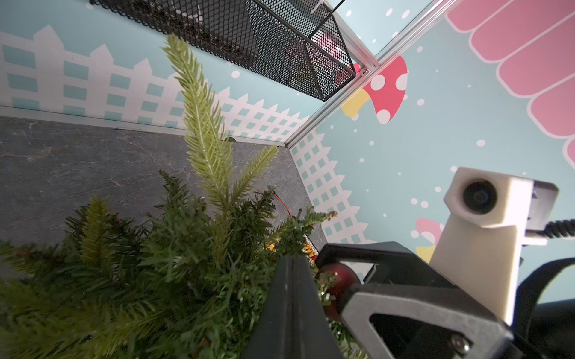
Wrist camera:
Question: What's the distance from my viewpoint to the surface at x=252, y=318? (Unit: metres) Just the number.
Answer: 0.107

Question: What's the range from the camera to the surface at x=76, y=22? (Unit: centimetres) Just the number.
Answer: 29.5

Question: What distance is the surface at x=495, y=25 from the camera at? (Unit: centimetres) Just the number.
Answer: 47.9

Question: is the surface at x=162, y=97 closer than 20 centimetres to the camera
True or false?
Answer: False.

